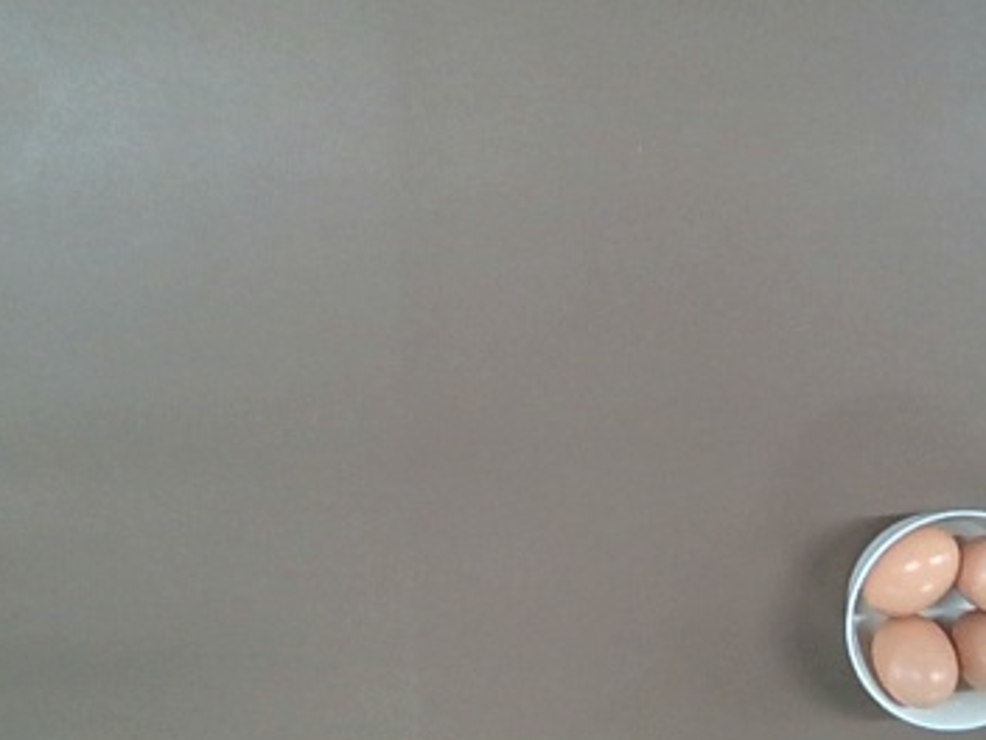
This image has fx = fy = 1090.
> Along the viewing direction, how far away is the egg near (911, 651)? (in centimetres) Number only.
56.3
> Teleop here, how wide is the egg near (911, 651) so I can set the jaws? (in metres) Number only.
0.042
